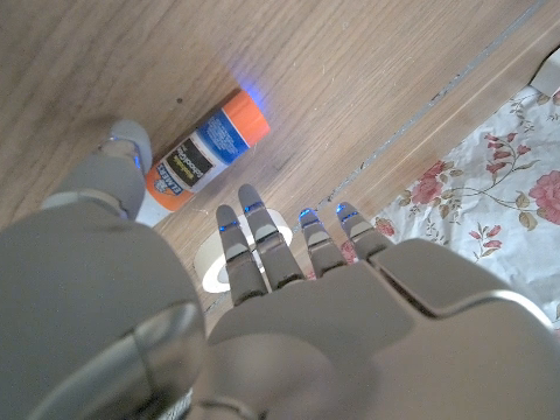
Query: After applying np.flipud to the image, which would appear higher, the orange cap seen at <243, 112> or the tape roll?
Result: The tape roll
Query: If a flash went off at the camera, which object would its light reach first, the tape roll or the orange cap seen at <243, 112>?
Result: The orange cap
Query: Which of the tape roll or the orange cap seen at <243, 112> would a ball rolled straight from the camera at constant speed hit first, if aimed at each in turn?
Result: The orange cap
